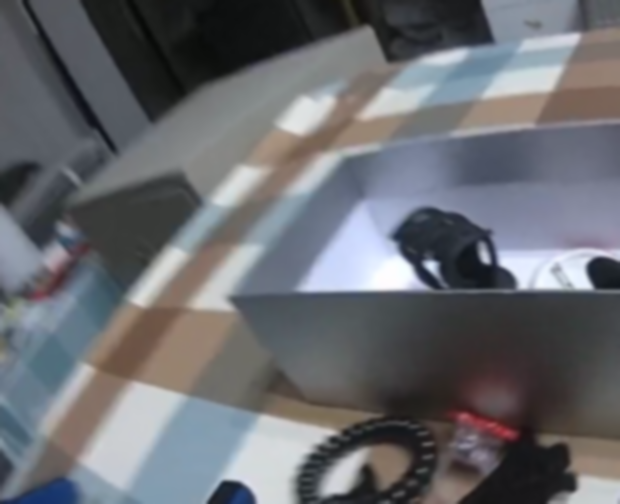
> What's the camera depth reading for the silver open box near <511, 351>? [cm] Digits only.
13.1
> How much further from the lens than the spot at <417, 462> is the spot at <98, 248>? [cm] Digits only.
63.9
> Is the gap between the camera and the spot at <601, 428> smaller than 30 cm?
yes
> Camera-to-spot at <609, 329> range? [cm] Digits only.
10.7
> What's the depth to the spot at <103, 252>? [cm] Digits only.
78.7
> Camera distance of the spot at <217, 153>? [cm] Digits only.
51.0
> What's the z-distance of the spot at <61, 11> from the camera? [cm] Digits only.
256.6
